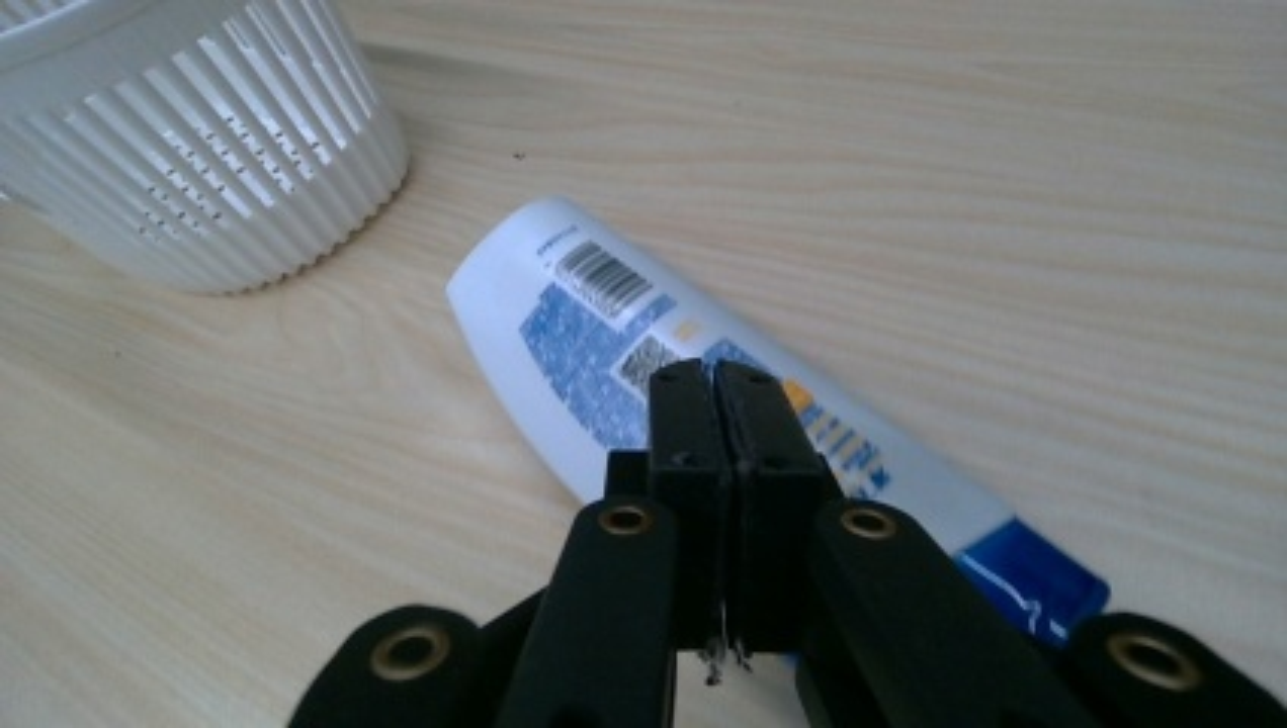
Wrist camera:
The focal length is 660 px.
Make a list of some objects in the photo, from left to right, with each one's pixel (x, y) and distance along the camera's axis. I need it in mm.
white plastic basket: [183, 144], 190 mm
white plastic bottle: [563, 316], 171 mm

